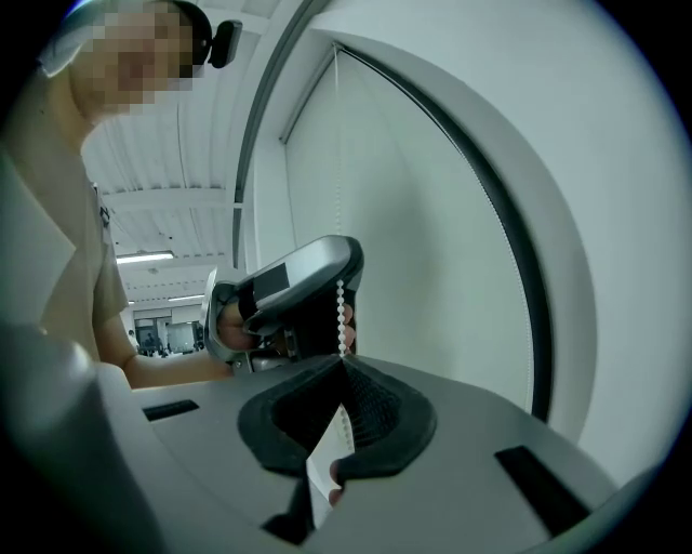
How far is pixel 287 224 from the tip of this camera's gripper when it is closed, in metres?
0.846

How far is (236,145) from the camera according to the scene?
99.6 centimetres

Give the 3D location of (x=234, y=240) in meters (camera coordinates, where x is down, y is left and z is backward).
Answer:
(-0.567, 1.797, -2.395)

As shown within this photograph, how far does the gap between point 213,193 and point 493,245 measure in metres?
2.338

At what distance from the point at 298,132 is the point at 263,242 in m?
0.750

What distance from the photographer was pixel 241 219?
191.8 centimetres

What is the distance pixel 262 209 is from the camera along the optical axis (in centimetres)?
76.8

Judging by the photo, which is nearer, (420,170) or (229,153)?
(420,170)

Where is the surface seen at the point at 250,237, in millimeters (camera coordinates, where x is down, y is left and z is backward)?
(-402, 989, -1598)

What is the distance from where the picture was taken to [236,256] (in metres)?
2.961

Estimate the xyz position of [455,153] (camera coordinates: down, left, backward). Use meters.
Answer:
(-0.214, -0.199, -0.213)

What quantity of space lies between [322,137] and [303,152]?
0.689 ft

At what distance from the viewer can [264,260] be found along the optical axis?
2.307 ft

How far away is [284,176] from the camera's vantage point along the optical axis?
91.7 centimetres

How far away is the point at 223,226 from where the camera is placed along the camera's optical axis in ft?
7.162

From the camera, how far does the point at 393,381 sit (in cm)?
7.0

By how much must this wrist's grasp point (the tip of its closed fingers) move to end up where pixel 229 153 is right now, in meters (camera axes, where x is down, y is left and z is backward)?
(-1.100, 0.961, -0.935)

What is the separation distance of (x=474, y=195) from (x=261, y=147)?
1251 millimetres

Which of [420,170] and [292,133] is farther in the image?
[292,133]

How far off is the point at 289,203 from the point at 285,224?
0.490 feet

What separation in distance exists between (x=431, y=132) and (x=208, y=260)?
3.910 m

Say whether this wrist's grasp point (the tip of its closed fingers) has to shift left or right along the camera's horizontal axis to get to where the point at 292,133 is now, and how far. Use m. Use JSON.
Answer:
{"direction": "left", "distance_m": 0.341}

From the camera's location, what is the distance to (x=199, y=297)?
13.863 feet

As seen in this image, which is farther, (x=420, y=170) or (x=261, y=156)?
(x=261, y=156)
